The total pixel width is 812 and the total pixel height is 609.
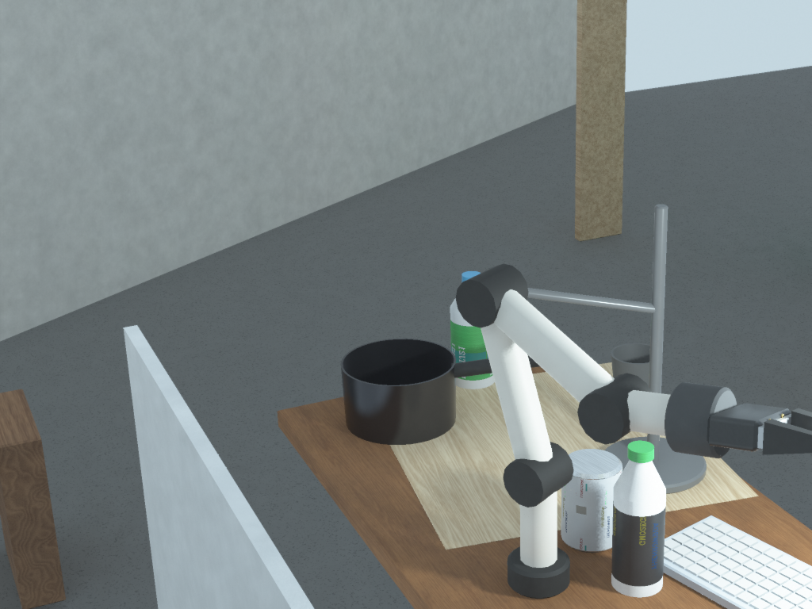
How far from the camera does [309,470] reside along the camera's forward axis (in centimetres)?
347.8

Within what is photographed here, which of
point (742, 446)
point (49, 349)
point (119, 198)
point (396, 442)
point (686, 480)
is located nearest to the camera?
point (742, 446)

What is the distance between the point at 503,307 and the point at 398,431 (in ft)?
1.663

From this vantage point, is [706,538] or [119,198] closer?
[706,538]

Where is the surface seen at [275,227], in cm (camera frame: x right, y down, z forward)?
(-49.9, -29.6, 526.6)

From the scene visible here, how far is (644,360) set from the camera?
2040 mm

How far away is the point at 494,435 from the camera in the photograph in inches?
78.76

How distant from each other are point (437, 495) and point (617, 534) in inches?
12.67

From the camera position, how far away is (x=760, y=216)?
17.005 ft

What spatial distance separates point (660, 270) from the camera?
5.818ft

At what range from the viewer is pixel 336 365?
4069mm

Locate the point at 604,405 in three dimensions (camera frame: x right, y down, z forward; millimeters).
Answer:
(204, 104, 1416)

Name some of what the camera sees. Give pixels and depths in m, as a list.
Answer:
- bottle (638, 525): 1.575 m
- pot (404, 403): 1.958 m

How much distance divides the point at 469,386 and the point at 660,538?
0.604 metres

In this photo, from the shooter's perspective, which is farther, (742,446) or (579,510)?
(579,510)

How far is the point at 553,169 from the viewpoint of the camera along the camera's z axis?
5.851 meters

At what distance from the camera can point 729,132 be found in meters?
6.297

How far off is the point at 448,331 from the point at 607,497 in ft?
8.543
